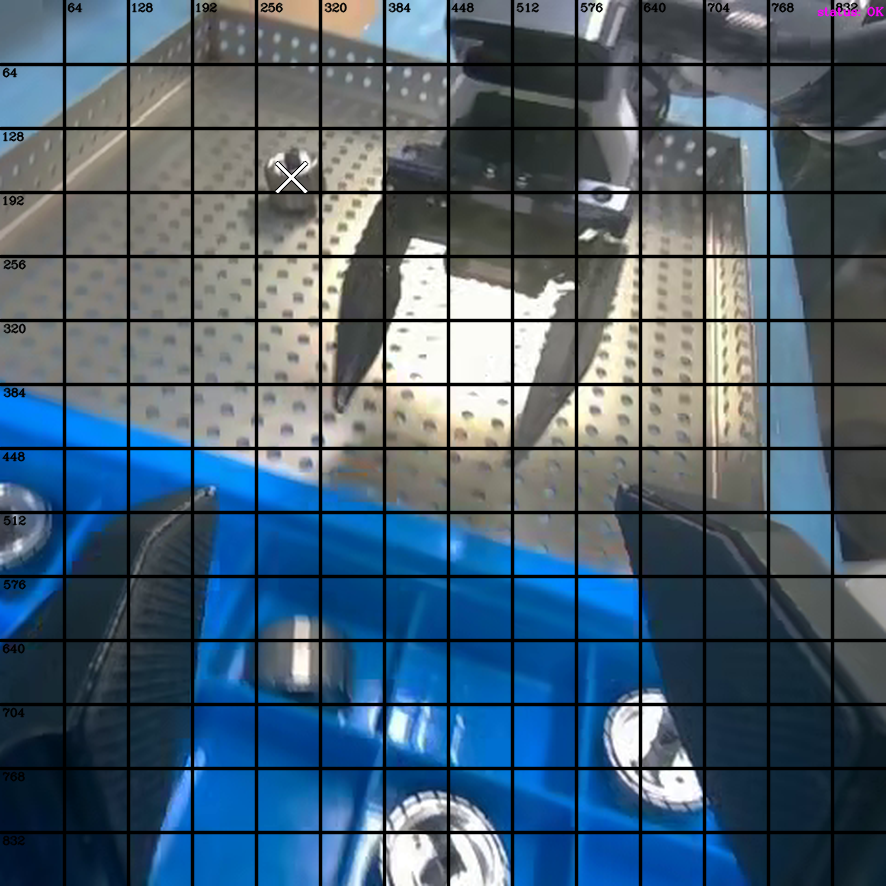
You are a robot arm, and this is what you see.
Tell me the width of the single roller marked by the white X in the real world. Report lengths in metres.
0.033 metres.
